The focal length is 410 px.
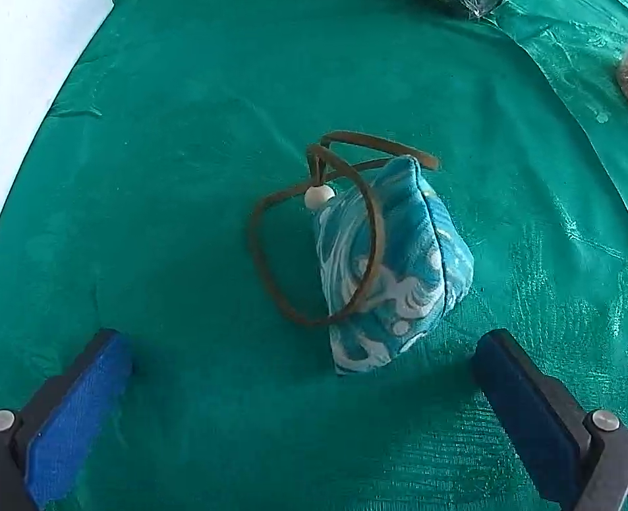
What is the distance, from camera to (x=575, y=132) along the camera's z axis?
166 millimetres

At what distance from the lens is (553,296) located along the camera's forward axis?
12.4 centimetres

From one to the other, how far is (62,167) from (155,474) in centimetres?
12.8

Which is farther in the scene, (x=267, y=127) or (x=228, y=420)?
(x=267, y=127)

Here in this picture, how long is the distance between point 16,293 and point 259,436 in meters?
0.100

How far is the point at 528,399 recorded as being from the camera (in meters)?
0.082

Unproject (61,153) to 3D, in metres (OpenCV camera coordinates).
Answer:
(-0.113, -0.043, 0.151)

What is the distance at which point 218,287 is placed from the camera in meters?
0.124

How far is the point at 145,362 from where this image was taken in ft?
0.364

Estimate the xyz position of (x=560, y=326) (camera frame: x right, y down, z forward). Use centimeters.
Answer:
(8.4, 2.6, 11.9)

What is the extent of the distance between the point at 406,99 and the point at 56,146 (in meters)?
0.163

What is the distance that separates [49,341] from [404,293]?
11.1cm

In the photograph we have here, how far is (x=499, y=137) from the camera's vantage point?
0.528ft

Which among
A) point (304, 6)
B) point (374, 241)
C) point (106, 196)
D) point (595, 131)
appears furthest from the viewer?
point (304, 6)

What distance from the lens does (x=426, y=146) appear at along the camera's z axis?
0.511 ft

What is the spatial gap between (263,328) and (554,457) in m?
0.086

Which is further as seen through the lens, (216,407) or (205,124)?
(205,124)

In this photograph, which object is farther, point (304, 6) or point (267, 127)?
point (304, 6)

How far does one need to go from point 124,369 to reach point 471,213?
0.127m

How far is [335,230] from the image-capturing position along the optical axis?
0.104 meters

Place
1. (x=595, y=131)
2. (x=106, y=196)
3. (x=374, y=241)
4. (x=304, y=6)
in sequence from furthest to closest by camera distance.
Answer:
(x=304, y=6)
(x=595, y=131)
(x=106, y=196)
(x=374, y=241)

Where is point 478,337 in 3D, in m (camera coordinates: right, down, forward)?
(0.051, 0.026, 0.118)

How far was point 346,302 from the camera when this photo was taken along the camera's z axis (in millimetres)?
98
